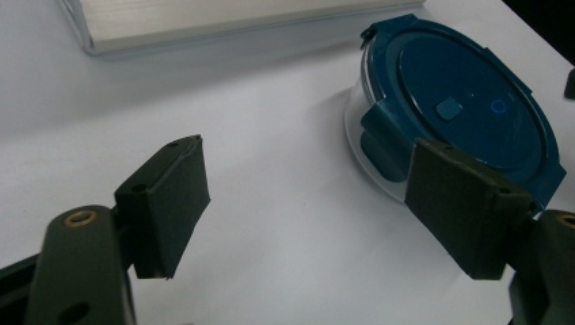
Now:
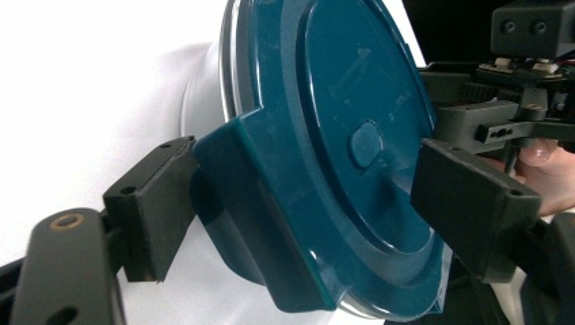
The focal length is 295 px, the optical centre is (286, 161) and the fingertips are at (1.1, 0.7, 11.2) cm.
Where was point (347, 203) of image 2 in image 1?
[440, 137]
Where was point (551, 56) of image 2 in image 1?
out of view
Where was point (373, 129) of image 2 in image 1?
[454, 101]
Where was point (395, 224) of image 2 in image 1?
[481, 151]
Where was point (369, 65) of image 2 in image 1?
[446, 71]
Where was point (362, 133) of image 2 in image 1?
[444, 104]
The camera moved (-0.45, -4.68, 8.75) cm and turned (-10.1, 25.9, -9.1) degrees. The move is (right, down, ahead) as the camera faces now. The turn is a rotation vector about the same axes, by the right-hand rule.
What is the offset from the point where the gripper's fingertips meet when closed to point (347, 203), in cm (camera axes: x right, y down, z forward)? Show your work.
In image 1: (440, 137)
Lens distortion: small
Corrected for the turn = (440, 137) rotated by (10.1, -25.9, 9.1) degrees = (302, 101)
Disparity in y = 101 - 203 = -102 px
Pixels from centre = 101 - 161 = -60 px
Depth = (focal length * move down - pixels from centre * move ahead) / disparity = (295 * (-4.68) - (-60) * 8.75) / (-102) = (-1380.6 - (-525)) / (-102) = -855.6 / (-102) = 8.4 cm
Right of the camera = (x - centre x) * depth / focal length = (347 - 286) * 8.4 / 295 = 1.7 cm
Down from the camera = (y - centre y) * depth / focal length = (203 - 161) * 8.4 / 295 = 1.2 cm
Offset = (right, down, depth) - fingertips = (1.7, 1.2, 8.4) - (1.1, 0.7, 11.2) = (0.6, 0.5, -2.8) cm
Between the fingers? maybe
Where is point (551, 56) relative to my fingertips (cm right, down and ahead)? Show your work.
In image 1: out of view, so can't triangulate
Depth ~ 17.9 cm
Right of the camera ~ 16.3 cm
Down from the camera ~ -6.5 cm
Offset = (right, down, depth) - fingertips = (16.3, -6.5, 17.9) - (1.1, 0.7, 11.2) = (15.2, -7.2, 6.7) cm
Between the fingers? no
